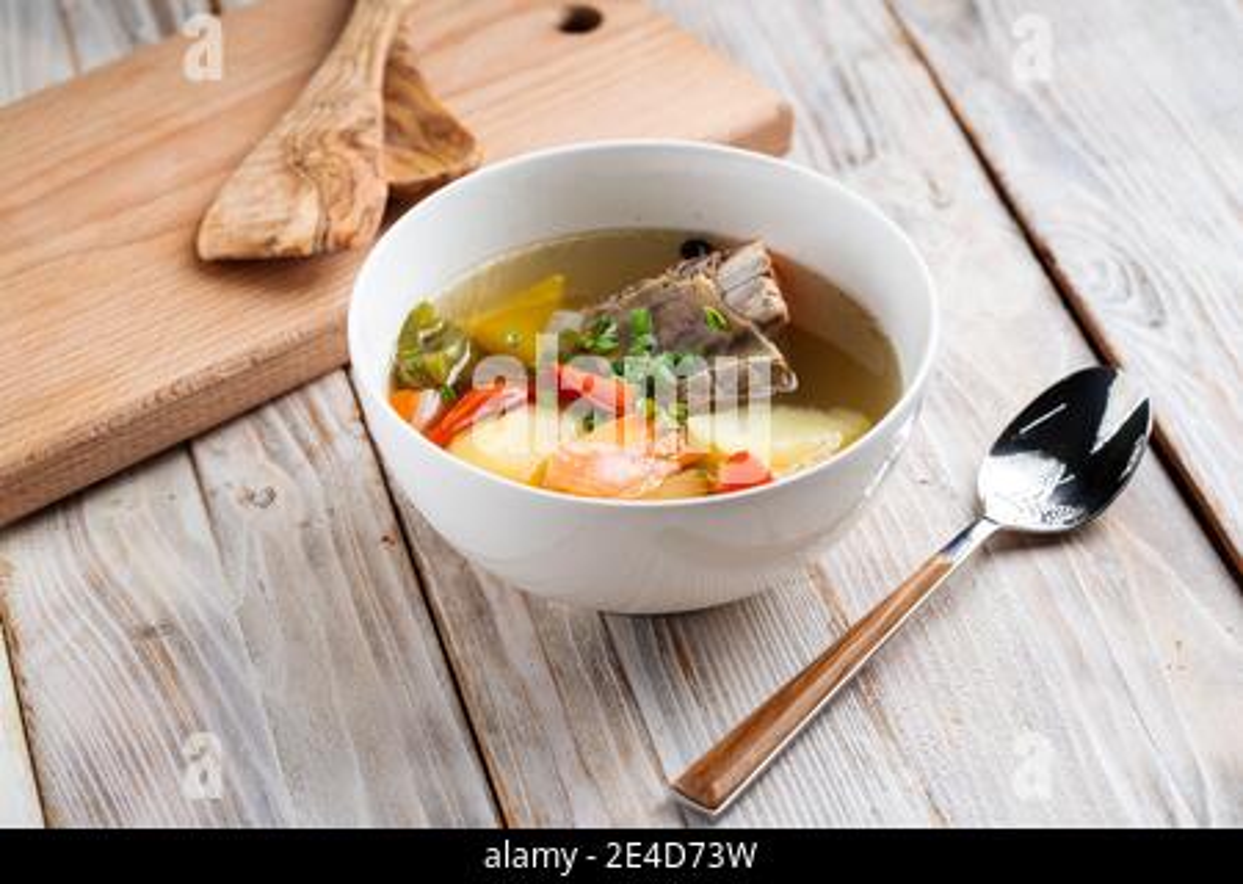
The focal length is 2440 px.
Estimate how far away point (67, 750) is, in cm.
59.8
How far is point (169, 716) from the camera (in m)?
0.601
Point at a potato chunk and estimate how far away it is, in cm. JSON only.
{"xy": [515, 443], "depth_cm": 60.3}
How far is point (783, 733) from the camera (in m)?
0.578
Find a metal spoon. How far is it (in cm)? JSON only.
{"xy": [1012, 495], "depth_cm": 64.2}
